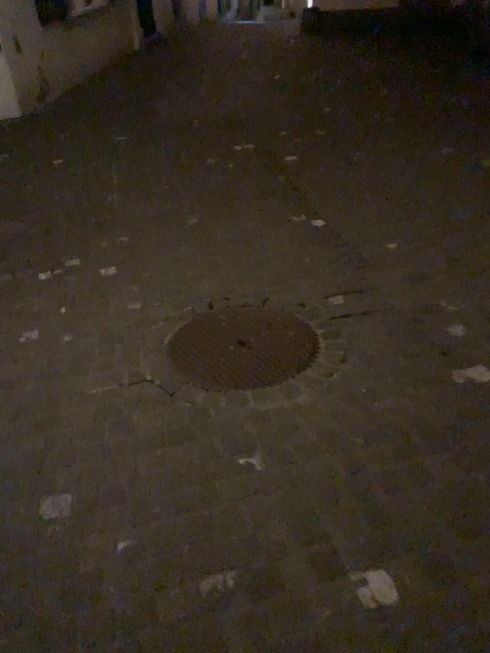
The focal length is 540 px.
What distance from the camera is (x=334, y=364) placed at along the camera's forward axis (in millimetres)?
2336

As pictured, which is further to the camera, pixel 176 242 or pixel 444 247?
pixel 176 242

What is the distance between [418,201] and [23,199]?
320cm

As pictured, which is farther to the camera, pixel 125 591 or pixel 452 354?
pixel 452 354

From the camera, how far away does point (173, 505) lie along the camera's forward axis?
5.58 ft

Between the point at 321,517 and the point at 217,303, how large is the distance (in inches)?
58.6

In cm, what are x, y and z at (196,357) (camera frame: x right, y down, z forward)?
(-22, 17, 244)

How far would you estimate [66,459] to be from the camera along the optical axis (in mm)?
1903

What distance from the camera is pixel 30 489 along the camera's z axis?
5.85 ft

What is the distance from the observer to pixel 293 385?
2225mm

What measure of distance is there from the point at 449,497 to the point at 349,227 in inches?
90.3

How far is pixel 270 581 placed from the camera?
1452 mm

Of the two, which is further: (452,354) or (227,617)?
(452,354)

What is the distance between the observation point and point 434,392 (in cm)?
212

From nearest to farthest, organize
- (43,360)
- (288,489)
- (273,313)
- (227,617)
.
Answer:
(227,617), (288,489), (43,360), (273,313)

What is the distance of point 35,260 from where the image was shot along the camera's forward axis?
11.8ft

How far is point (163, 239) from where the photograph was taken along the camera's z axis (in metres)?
3.68

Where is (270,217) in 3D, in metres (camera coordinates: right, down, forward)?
(0.19, -0.74, 3.89)

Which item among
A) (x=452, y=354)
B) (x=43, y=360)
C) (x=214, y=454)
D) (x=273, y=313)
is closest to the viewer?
(x=214, y=454)

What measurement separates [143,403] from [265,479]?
644 mm

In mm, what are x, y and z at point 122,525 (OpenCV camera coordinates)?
(-371, 630, 1640)

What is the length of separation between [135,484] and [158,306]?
1295 mm

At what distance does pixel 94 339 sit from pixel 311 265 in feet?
4.43
